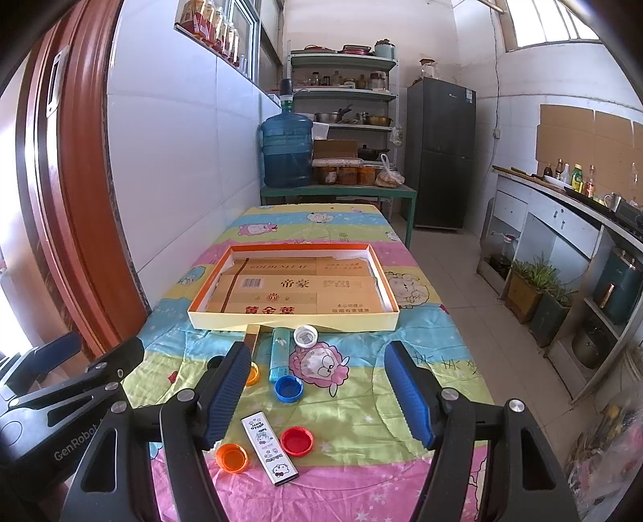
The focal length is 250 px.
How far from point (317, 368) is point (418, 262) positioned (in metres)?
1.551

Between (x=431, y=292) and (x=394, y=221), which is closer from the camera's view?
(x=431, y=292)

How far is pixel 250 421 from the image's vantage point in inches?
8.34

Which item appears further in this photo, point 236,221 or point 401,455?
point 236,221

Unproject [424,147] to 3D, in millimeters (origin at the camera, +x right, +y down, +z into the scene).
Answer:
(923, -1172, 1789)

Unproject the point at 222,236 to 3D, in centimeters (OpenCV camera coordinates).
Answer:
(-28.0, -12.9, 67.0)

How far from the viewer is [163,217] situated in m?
0.400

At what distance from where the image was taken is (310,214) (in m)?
0.811

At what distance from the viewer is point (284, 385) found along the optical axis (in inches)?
10.23

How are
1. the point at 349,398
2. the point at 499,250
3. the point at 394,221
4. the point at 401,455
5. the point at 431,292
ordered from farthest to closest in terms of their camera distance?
1. the point at 394,221
2. the point at 499,250
3. the point at 431,292
4. the point at 349,398
5. the point at 401,455

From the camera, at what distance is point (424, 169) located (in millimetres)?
1898

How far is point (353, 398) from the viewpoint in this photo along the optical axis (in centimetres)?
24.7

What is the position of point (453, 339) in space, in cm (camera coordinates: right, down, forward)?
(19.7, 8.6, 31.6)

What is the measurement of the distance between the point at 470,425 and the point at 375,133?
2.640 m

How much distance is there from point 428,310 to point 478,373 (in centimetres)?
14.1

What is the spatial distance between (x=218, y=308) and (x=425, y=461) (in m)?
0.361

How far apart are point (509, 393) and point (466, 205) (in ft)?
6.387

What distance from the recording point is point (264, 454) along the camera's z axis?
182 mm

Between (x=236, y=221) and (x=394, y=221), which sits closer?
(x=236, y=221)

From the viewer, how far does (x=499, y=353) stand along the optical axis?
2.922ft

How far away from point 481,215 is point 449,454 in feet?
8.471

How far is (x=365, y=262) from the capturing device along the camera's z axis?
19.77 inches

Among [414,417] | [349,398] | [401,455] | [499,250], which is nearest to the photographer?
[414,417]
